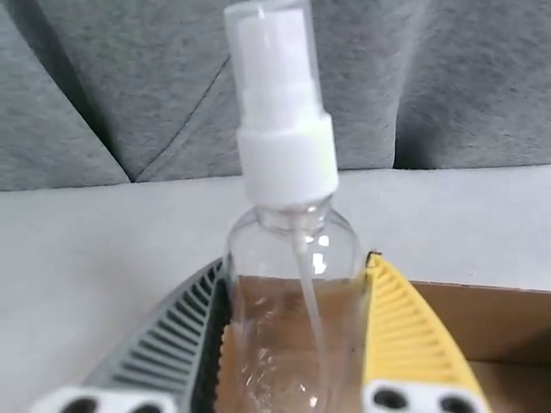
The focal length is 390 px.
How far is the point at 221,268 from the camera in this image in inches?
4.70

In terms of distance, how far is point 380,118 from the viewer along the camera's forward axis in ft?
0.74

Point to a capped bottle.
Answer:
(292, 319)

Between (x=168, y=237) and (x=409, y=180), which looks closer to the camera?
(x=168, y=237)

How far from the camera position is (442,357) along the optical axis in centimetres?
8.6

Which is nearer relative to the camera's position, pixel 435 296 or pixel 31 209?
pixel 435 296

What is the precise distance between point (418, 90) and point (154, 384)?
0.21 meters

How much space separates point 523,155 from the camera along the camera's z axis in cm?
26.2

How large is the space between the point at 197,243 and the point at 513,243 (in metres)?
0.18

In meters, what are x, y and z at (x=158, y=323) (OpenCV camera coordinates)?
(-0.028, 0.028, 0.094)

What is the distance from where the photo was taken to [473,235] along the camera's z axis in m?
0.23

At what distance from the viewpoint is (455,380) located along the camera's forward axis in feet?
0.26

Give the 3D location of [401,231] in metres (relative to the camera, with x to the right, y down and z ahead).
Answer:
(0.075, 0.015, 0.234)

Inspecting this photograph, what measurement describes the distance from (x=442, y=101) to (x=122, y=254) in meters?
0.20

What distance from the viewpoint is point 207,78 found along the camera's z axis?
21.1 cm

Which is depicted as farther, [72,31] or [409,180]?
[409,180]

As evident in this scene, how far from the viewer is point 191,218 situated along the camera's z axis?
0.23 meters

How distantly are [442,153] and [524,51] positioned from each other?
0.243 ft
